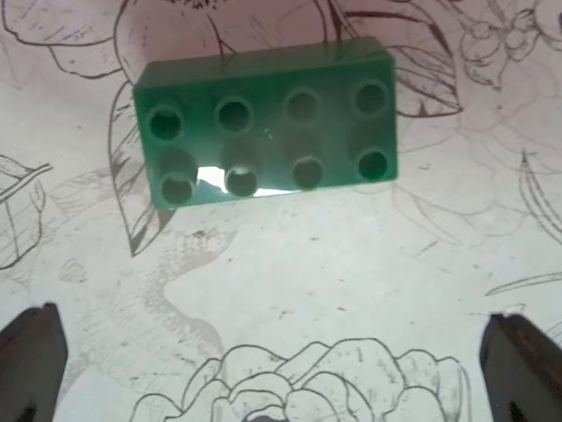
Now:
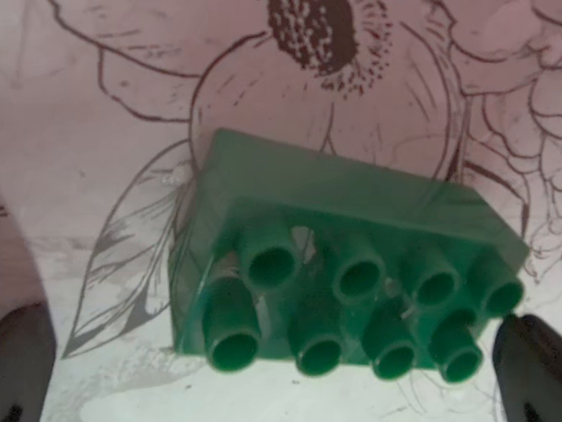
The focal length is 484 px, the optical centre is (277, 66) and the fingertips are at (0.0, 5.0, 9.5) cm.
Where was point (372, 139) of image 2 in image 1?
[254, 28]
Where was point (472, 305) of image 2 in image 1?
[353, 110]
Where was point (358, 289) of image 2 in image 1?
[236, 124]
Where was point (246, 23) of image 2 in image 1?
out of view
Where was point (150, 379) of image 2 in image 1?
[198, 259]
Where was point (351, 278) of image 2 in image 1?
[226, 118]
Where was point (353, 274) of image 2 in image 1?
[226, 115]
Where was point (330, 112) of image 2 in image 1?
[211, 22]
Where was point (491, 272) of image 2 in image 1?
[350, 78]
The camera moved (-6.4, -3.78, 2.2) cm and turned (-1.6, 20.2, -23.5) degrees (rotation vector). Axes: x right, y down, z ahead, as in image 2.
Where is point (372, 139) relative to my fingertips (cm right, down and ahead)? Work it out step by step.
In image 1: (254, 28)
Lens distortion: small
With the camera's turn undone = (254, 28) rotated by (1.6, -20.2, 23.5) degrees = (99, -32)
Disparity in x = 99 − 372 = -273 px
Pixels from centre = 99 − 277 = -178 px
Depth = (focal length × move right − pixels from centre × move ahead) ÷ disparity = (484 × (-6.4) − (-178) × 2.2) ÷ (-273) = (-3097.6 − (-391.6)) ÷ (-273) = -2706 ÷ (-273) = 9.9 cm
Right of the camera = (x − centre x) × depth ÷ focal length = (372 − 277) × 9.9 ÷ 484 = 1.9 cm
Down from the camera = (y − centre y) × depth ÷ focal length = (139 − 66) × 9.9 ÷ 484 = 1.5 cm
Offset = (right, down, depth) − fingertips = (1.9, 1.5, 9.9) − (0.0, 5.0, 9.5) = (1.9, -3.5, 0.4) cm
Would the fingertips close on that exact spot? no
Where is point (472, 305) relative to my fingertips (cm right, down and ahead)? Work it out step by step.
In image 1: (353, 110)
Lens distortion: small
With the camera's turn undone = (353, 110) rotated by (1.6, -20.2, 23.5) degrees = (164, 89)
Disparity in x = 164 − 472 = -308 px
Pixels from centre = 164 − 277 = -113 px
Depth = (focal length × move right − pixels from centre × move ahead) ÷ disparity = (484 × (-6.4) − (-113) × 2.2) ÷ (-308) = (-3097.6 − (-248.6)) ÷ (-308) = -2849 ÷ (-308) = 9.2 cm
Right of the camera ≈ 3.7 cm
Down from the camera ≈ 4.3 cm
Offset = (right, down, depth) − fingertips = (3.7, 4.3, 9.2) − (0.0, 5.0, 9.5) = (3.7, -0.7, -0.3) cm
Would the fingertips close on that exact spot? maybe
